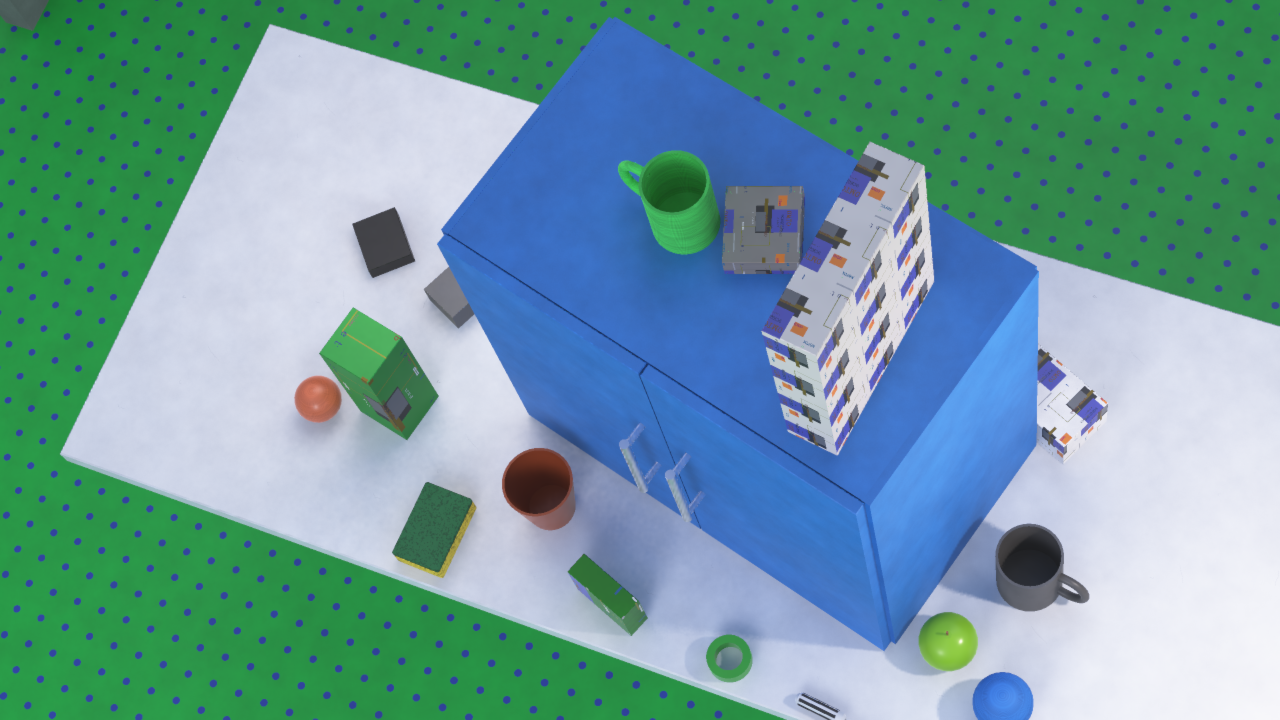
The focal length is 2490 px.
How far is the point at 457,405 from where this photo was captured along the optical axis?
2.985 m

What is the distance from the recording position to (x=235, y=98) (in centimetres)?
318.5

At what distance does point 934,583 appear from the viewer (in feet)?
9.184

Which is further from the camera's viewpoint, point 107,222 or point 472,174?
point 107,222

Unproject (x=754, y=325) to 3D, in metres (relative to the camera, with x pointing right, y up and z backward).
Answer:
(0.111, 0.034, -2.418)

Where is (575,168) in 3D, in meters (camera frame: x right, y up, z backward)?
(-0.065, 0.193, -2.508)

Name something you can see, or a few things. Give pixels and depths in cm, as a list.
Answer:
- box (851,298): 214.1 cm
- mug (1033,569): 280.6 cm

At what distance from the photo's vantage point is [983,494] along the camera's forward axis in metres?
2.759

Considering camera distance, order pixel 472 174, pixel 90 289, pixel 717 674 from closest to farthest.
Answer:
pixel 717 674 < pixel 472 174 < pixel 90 289

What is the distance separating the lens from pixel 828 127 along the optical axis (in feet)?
12.298

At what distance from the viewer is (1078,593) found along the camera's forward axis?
8.940 ft

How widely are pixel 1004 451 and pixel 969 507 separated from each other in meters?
0.073

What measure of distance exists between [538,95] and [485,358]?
93.1cm

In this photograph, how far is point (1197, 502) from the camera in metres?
2.812

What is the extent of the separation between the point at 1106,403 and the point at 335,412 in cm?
90.7

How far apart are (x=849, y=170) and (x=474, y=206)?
37.9cm

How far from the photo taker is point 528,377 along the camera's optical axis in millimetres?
2776

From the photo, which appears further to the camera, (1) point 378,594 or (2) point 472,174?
(1) point 378,594
